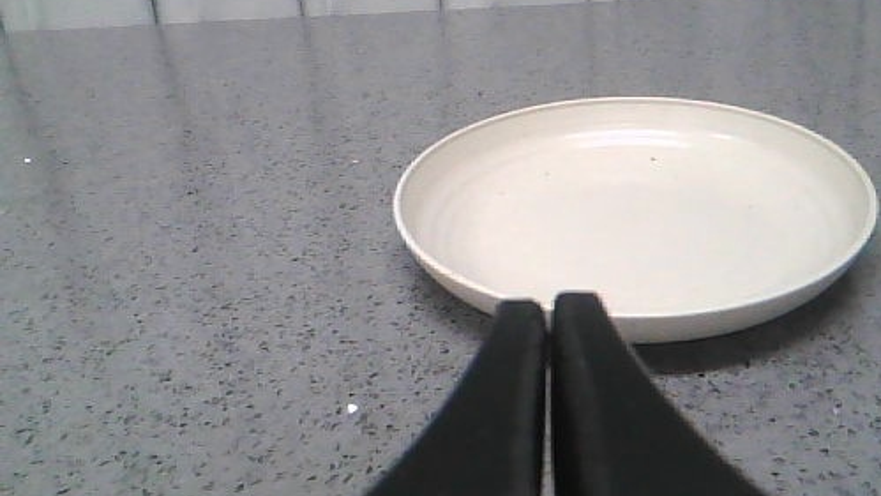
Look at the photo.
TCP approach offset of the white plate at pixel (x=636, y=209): 25.2cm
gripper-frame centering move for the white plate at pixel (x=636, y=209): Right by 4.6cm, down by 10.4cm
